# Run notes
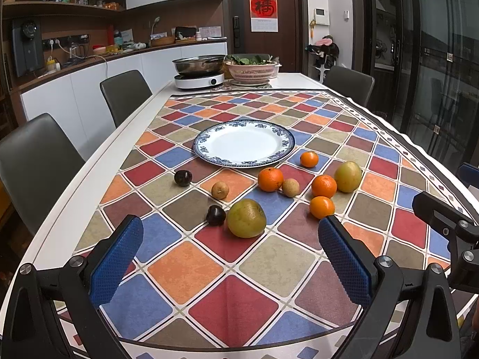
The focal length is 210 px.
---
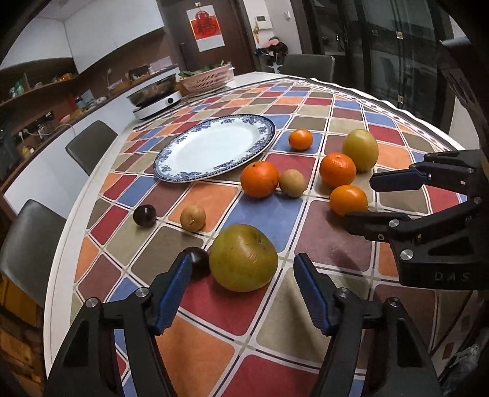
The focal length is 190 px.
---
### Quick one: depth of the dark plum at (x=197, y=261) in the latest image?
The dark plum at (x=197, y=261) in the latest image is at a depth of 5.7 in.

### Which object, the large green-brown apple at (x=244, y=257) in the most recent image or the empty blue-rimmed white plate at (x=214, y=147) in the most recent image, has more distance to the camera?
Of the pair the large green-brown apple at (x=244, y=257) in the most recent image and the empty blue-rimmed white plate at (x=214, y=147) in the most recent image, the one farther out is the empty blue-rimmed white plate.

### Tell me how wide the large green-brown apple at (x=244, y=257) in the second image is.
A grasp on the large green-brown apple at (x=244, y=257) in the second image requires a jaw opening of about 1.8 in.

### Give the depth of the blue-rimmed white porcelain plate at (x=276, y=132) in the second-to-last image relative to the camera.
The photo places the blue-rimmed white porcelain plate at (x=276, y=132) in the second-to-last image at a depth of 19.4 in.

